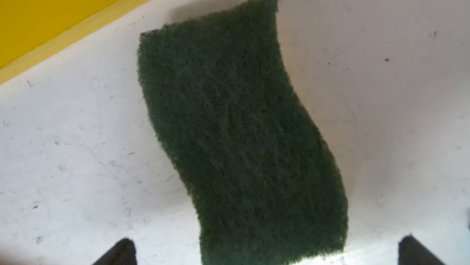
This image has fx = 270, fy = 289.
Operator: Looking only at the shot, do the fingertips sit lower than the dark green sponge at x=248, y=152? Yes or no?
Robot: Yes.
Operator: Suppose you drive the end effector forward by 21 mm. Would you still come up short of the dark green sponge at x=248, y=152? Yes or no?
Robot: Yes.
